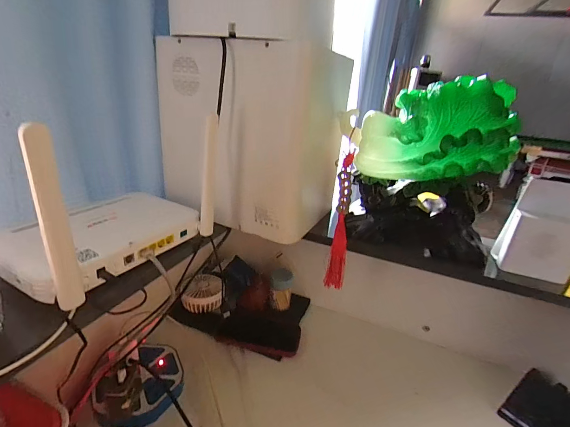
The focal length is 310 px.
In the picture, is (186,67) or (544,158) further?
(544,158)

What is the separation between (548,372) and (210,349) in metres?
0.583

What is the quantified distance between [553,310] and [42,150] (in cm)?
63.6

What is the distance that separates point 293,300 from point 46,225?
1.731 feet

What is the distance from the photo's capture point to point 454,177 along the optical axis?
437 mm

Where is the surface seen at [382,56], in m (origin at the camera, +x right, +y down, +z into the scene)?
(0.539, -0.871, 1.724)

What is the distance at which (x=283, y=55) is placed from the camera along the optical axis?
0.388m

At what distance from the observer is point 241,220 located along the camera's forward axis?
49.8 centimetres

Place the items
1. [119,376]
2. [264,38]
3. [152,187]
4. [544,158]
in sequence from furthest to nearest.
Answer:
[544,158] → [152,187] → [119,376] → [264,38]

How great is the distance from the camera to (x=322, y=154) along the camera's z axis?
1.629ft

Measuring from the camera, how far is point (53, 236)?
0.256 metres

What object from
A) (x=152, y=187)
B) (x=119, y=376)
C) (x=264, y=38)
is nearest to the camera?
(x=264, y=38)

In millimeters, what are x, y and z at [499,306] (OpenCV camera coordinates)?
(343, 148, 498)

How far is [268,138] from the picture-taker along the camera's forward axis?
1.427 ft

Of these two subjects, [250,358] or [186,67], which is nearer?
[186,67]

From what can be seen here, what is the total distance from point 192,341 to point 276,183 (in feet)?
1.130

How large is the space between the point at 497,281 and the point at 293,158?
1.173 ft

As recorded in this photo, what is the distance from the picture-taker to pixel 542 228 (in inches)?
16.46

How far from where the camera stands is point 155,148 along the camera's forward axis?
52.7cm

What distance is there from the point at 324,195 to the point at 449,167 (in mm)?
202

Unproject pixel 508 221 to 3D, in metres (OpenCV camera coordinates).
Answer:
(0.317, 0.011, 0.440)

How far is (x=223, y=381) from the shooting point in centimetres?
51.3

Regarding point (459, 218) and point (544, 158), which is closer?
point (459, 218)
